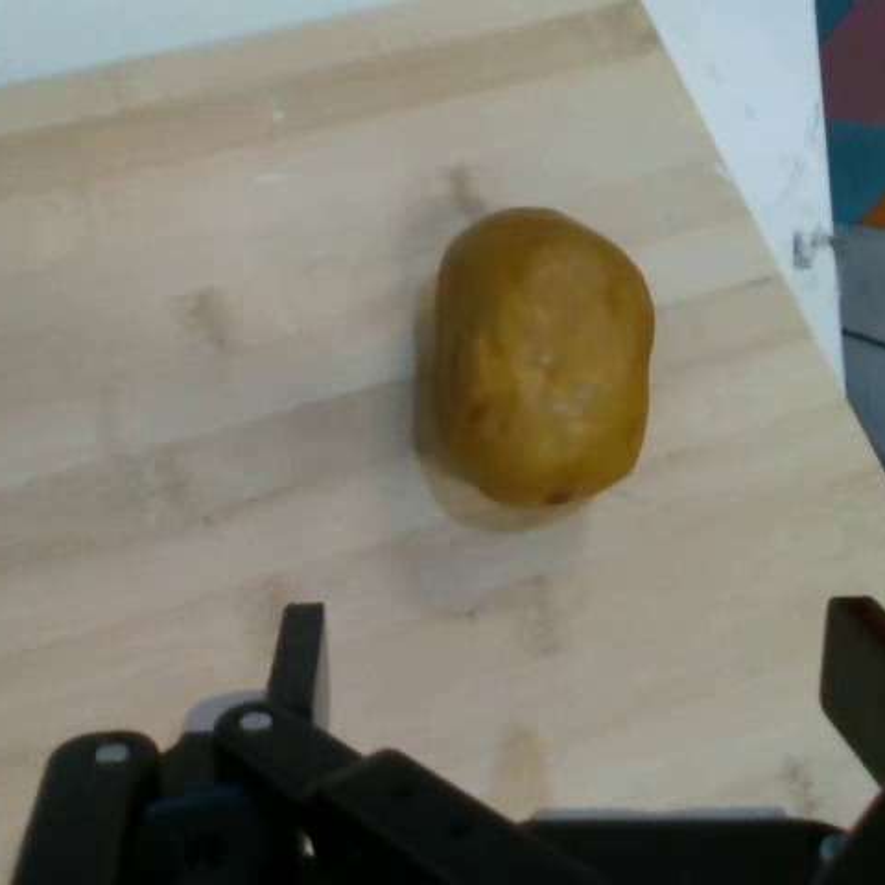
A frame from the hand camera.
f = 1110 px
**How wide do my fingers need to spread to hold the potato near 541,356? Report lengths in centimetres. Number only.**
6.3

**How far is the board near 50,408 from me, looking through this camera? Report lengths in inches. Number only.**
13.4

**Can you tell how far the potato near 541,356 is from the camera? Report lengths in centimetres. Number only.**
30.2

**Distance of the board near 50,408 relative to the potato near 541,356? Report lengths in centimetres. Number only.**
14.9

